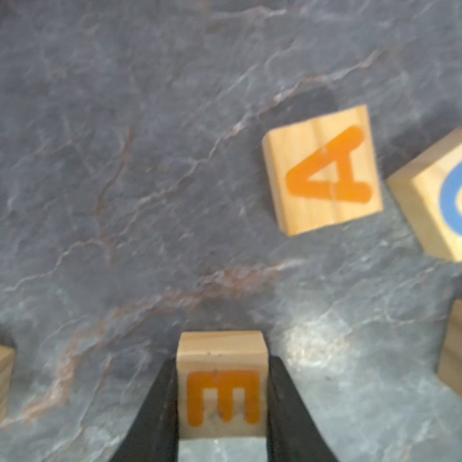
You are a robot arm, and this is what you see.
<question>For alignment with the block @ (x=323, y=170), is a rightward move of the end effector required?</question>
<answer>yes</answer>
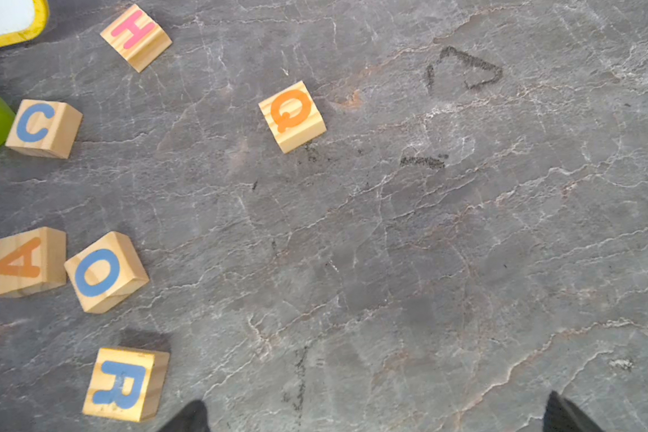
<question>For alignment with the block @ (x=28, y=260), is a rightward move of the end effector required?</question>
<answer>no</answer>
